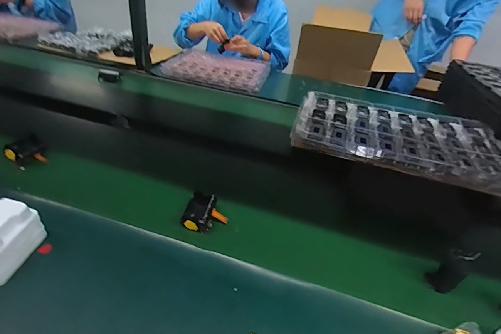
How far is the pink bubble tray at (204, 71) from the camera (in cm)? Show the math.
Opposite edges: (158, 65), (263, 84)
Physical span ≈ 42.2 cm
Span in the image = sqrt((263 - 158)^2 + (84 - 65)^2) = 107 px
Focal length ≈ 300 px
Distance from the camera = focal length * physical span / span in the image = 300 * 42.2 / 107 = 118.3 cm
